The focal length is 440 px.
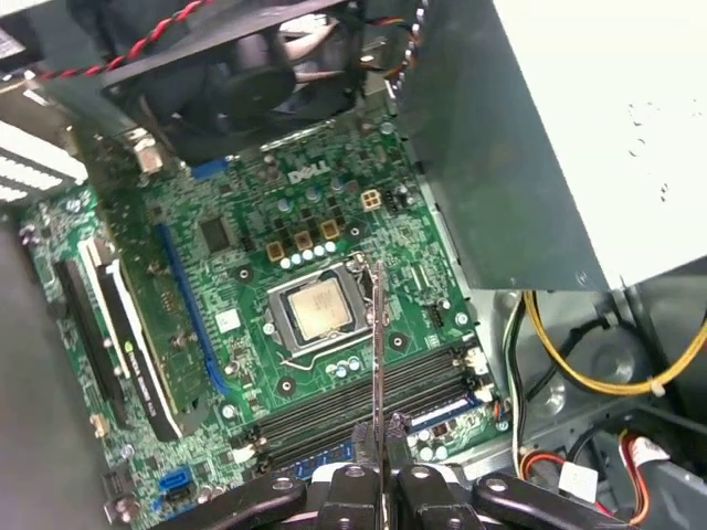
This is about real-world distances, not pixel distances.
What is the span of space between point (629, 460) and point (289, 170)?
0.825ft

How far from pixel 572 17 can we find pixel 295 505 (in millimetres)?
169

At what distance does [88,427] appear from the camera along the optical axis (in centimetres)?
26.6

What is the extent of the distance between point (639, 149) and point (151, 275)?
222 mm

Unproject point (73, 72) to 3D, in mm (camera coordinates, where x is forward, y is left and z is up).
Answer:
(144, 93, 66)

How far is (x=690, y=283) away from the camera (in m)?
0.23

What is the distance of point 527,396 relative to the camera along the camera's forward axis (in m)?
0.29

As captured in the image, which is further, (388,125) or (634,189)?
(388,125)

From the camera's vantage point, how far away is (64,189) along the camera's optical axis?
272 mm

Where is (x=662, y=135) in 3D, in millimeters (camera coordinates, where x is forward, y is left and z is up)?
(143, -103, 45)

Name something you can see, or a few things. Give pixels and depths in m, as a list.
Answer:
- square metal processor socket (315,313): 0.271 m

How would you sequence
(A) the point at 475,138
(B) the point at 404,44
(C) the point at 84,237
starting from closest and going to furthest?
(A) the point at 475,138
(B) the point at 404,44
(C) the point at 84,237

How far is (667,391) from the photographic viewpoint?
0.938 ft

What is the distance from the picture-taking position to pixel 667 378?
0.21 metres

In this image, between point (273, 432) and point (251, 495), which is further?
point (273, 432)

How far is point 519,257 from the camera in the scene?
7.83 inches

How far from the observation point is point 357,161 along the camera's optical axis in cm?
28.3

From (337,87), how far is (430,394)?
186mm
